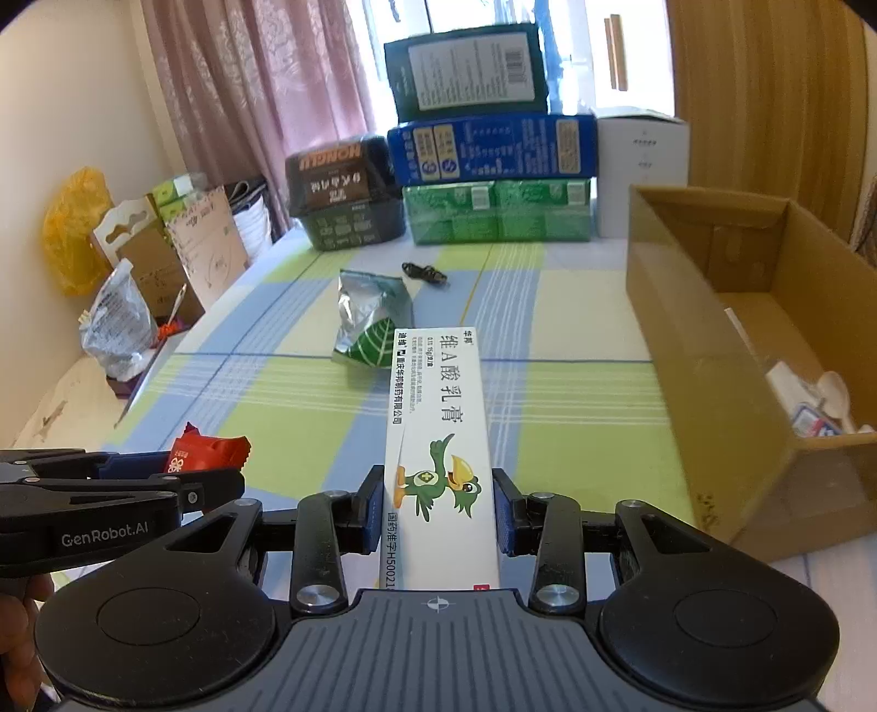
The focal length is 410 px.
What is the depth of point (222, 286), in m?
1.252
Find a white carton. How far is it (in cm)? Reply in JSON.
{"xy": [439, 525], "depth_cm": 11.8}
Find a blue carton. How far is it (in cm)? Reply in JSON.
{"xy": [491, 147], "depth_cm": 47.2}
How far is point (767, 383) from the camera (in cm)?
14.1
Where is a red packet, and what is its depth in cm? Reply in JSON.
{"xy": [193, 451], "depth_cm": 18.9}
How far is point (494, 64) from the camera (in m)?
0.391
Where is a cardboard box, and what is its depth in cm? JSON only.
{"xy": [644, 147], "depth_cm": 42.8}
